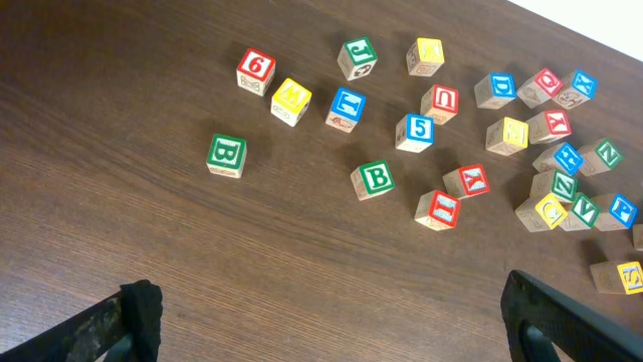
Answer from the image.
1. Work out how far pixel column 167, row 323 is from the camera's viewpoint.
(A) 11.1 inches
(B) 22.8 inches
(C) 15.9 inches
(A) 11.1 inches
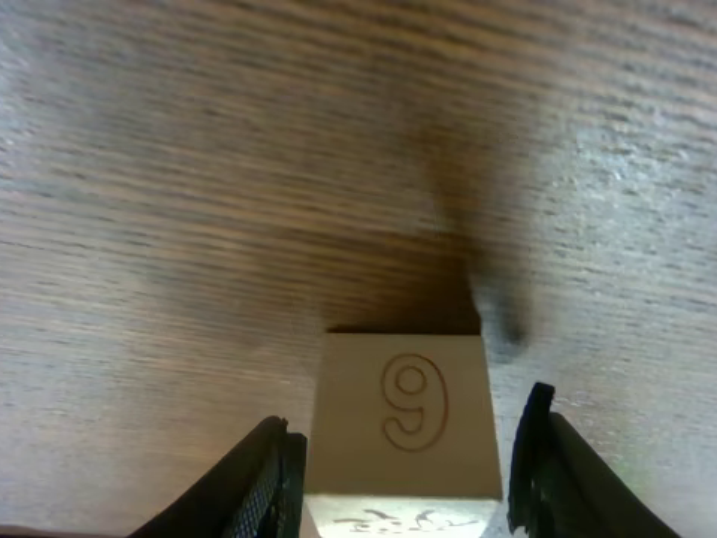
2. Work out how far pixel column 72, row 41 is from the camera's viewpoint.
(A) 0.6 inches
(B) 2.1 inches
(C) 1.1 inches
(B) 2.1 inches
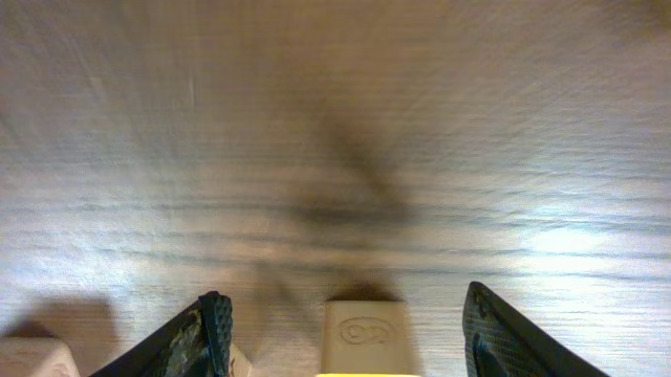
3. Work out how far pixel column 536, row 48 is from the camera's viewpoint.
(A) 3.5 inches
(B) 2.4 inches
(A) 3.5 inches
